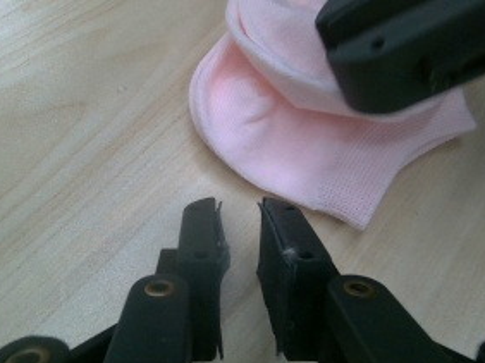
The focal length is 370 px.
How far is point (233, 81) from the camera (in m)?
0.138
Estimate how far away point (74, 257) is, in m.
0.112
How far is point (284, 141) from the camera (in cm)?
13.0
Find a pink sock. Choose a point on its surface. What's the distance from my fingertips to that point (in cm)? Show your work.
Where the fingertips would meet: at (234, 231), depth ≈ 11.4 cm
Pink sock: at (322, 155), depth ≈ 13.1 cm
Forward = object depth − fingertip depth = 13.1 − 11.4 = 1.7 cm
Right of the fingertips ≈ 3.2 cm
Down from the fingertips ≈ -2.5 cm
Total distance = √(forward² + right² + down²) = √(1.7² + 3.2² + (-2.5)²) = 4.4 cm
